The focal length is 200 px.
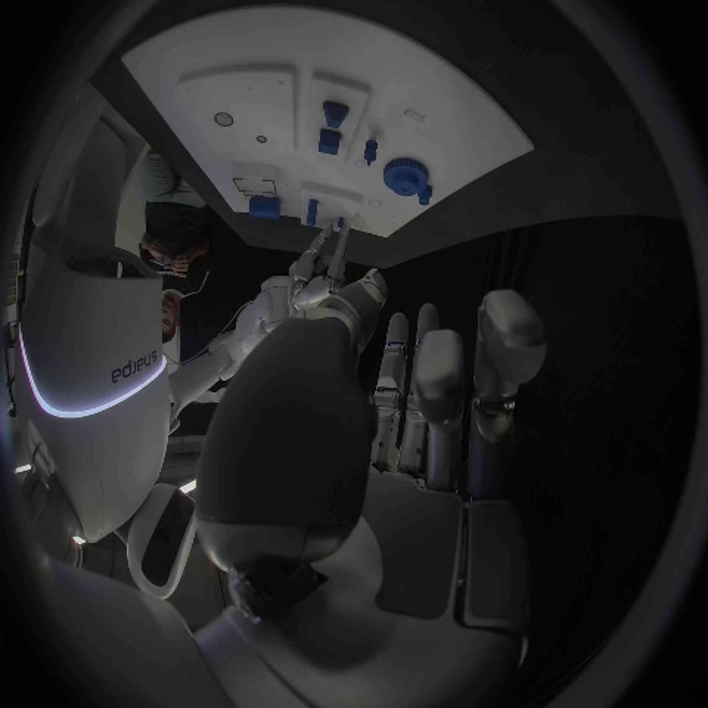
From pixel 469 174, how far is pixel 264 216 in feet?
1.151

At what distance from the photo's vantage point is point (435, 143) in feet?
0.529

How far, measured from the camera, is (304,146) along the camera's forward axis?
19.4 centimetres

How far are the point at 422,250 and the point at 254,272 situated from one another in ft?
3.343

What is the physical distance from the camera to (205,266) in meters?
1.131

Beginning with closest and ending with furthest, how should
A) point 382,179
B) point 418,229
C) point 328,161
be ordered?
point 328,161
point 382,179
point 418,229

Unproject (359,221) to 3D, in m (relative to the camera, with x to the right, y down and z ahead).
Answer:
(0.005, -0.242, 0.413)

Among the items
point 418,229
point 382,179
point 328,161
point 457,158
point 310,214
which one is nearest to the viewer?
point 457,158

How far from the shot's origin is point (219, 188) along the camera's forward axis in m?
0.270

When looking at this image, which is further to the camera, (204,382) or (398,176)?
(204,382)

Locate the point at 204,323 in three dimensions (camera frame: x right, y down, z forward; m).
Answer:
(-1.049, -0.177, 1.137)

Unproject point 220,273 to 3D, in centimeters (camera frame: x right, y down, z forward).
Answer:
(-91.1, -44.1, 111.6)

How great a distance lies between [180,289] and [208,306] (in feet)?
0.924

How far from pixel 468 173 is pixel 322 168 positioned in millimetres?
200

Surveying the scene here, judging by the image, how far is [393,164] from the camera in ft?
0.678

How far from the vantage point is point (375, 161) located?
0.214 meters

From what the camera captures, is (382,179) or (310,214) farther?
(310,214)

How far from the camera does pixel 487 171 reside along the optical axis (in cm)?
17.1

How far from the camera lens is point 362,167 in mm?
230

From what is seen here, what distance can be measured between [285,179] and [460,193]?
27.5 centimetres

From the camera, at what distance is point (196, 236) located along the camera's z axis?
1.028 m

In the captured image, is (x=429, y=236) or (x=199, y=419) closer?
(x=429, y=236)

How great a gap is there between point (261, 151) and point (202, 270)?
1.383 m
